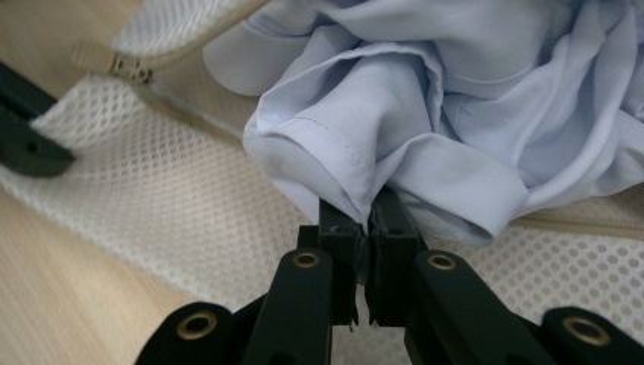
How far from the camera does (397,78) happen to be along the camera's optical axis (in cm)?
9.2

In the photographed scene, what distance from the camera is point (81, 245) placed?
0.430ft

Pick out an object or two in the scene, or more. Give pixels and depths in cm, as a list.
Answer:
- pale blue garment (456, 98): 10.4 cm

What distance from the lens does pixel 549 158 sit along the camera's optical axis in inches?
3.69

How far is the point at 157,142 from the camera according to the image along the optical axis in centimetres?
14.3

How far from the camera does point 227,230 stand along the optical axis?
11.9 cm

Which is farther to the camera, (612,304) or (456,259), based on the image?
(612,304)

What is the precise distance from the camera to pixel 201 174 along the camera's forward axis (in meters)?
0.138

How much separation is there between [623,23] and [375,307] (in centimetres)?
9.8

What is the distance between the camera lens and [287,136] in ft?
0.276

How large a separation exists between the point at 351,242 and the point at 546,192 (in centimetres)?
5.6

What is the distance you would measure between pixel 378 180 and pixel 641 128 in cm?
7.5

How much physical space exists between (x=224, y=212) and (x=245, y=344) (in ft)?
0.233

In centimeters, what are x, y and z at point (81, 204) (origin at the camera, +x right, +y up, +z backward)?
(-9.7, -0.8, -13.2)

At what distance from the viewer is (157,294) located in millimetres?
119

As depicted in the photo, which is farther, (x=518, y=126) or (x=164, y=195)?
(x=164, y=195)

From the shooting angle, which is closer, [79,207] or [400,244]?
[400,244]

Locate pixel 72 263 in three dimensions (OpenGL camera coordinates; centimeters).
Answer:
(-9.7, -3.1, -12.8)
